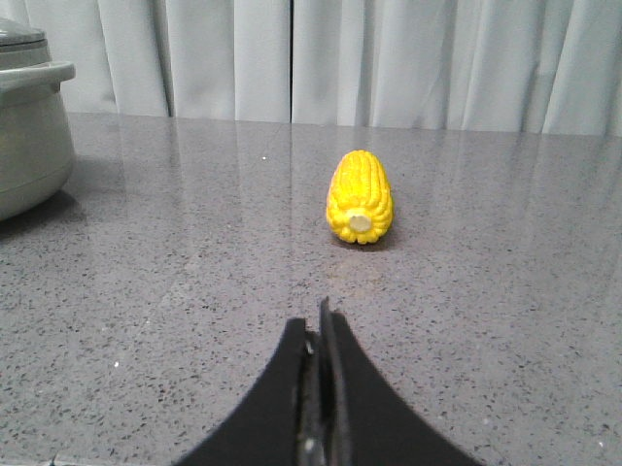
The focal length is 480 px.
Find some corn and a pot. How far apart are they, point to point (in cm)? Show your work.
Corn: pixel (360, 203), depth ~ 35.2 cm
Pot: pixel (37, 154), depth ~ 37.9 cm
Difference across the image ~ 25.4 cm
Depth difference = 37.9 - 35.2 = 2.7 cm
Total distance = sqrt(difference across the image**2 + depth difference**2) = sqrt(25.4**2 + 2.7**2) = 25.5 cm
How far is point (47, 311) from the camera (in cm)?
28.5
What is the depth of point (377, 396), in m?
0.078
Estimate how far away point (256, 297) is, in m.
0.302
